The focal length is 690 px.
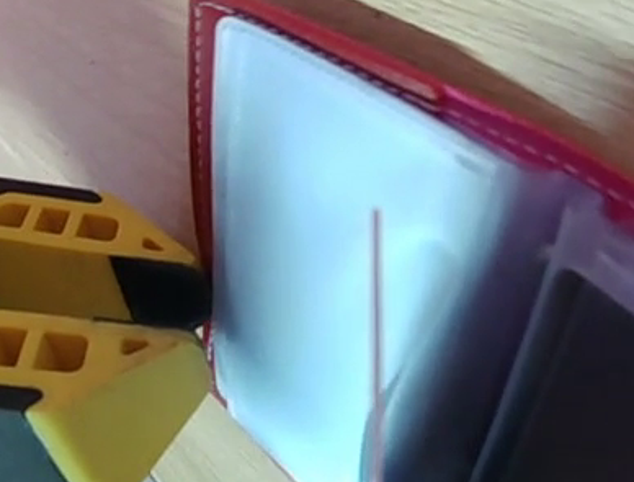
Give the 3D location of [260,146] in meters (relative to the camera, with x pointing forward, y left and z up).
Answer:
(0.118, 0.010, 0.016)

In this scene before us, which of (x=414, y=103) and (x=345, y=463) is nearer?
(x=414, y=103)

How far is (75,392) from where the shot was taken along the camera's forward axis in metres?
0.115

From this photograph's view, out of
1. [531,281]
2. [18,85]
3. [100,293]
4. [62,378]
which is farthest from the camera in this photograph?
[18,85]

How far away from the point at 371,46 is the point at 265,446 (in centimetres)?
10.0

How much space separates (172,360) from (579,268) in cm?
8.4

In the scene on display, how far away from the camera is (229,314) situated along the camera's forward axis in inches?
5.75

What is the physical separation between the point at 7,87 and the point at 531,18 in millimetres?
261

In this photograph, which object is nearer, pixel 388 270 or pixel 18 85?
pixel 388 270

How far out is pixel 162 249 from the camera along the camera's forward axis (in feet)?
0.511

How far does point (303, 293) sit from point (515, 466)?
1.96 inches

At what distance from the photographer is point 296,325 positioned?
4.99 inches

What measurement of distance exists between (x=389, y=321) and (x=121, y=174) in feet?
0.374

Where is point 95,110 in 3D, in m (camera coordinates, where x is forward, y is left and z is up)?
(0.196, 0.067, 0.039)

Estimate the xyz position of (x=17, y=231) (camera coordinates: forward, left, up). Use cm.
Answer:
(15.1, 7.1, 0.3)

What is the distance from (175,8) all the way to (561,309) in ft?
0.350

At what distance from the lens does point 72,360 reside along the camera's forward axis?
0.417 ft

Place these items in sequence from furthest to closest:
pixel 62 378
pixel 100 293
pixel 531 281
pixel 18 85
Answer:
pixel 18 85
pixel 100 293
pixel 62 378
pixel 531 281

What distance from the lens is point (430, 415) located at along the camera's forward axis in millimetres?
101

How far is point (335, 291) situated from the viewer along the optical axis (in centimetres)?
11.4

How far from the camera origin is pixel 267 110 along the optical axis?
0.373 ft

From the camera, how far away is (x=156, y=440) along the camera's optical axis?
0.437ft
